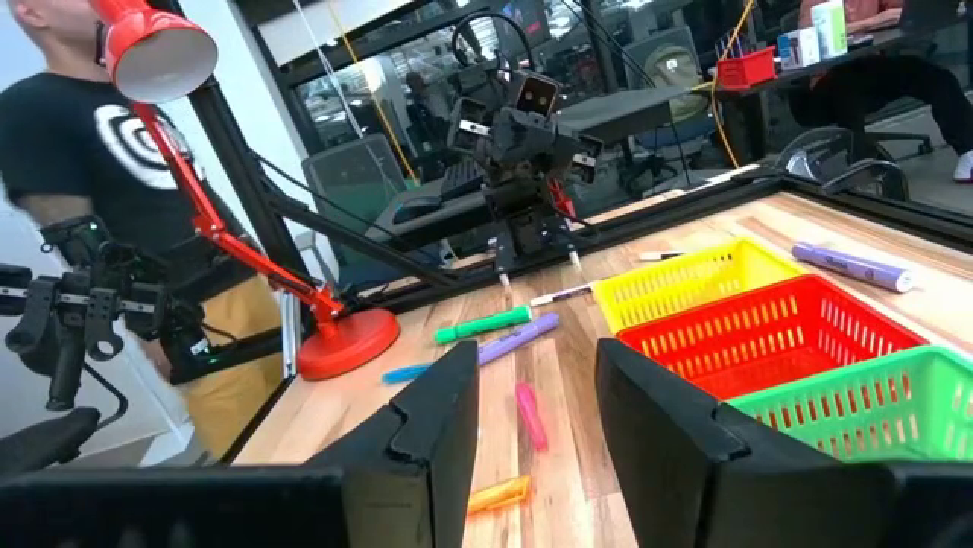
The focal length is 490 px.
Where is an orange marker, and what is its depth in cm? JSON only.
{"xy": [505, 493], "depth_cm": 33.6}
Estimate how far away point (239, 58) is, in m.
3.187
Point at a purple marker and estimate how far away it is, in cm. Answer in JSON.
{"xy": [887, 276], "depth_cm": 39.9}
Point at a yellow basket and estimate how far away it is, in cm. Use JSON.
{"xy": [735, 267], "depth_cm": 46.5}
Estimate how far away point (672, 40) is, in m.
3.476
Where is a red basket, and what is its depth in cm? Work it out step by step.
Location: (745, 70)
Opposite edges: (718, 78), (773, 63)
Span in pixels = sqrt((773 - 718)**2 + (78 - 63)**2) = 57 px
Real span ~ 25.7 cm
Distance from the camera = focal length * real span / span in pixels = 490 * 25.7 / 57 = 220.9 cm
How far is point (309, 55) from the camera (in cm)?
351.2
